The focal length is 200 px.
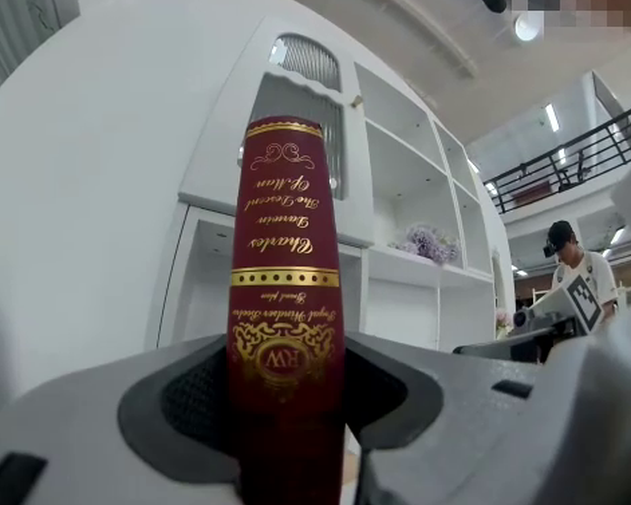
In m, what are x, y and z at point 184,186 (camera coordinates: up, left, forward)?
(0.077, 0.152, 0.198)

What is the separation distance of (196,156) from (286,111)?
19.1cm

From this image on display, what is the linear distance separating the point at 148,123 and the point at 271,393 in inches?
26.93

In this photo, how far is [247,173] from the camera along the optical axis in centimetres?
9.2

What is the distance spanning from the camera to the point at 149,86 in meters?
0.388

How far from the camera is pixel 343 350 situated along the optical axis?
9.5 centimetres

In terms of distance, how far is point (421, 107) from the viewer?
0.665 m

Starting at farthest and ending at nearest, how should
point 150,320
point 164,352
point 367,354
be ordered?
1. point 150,320
2. point 367,354
3. point 164,352

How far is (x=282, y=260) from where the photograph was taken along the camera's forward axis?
0.085m

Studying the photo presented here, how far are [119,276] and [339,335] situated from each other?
48.0 cm

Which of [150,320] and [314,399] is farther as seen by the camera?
[150,320]

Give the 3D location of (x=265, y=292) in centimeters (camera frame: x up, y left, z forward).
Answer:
(-1.7, 2.0, 8.2)

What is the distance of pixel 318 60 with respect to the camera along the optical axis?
399 millimetres

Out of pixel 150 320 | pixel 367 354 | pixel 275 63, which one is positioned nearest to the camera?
pixel 367 354

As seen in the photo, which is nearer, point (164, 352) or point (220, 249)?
point (164, 352)

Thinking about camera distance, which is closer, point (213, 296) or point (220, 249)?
point (220, 249)

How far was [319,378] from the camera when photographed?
82 millimetres

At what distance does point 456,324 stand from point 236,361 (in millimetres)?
969

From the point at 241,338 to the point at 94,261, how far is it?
1.615 ft

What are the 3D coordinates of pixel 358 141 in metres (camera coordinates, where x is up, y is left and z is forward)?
(0.219, -0.091, 0.373)

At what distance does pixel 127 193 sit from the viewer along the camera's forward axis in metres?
0.341

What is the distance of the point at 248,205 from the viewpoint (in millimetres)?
90

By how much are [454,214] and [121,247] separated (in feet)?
2.972
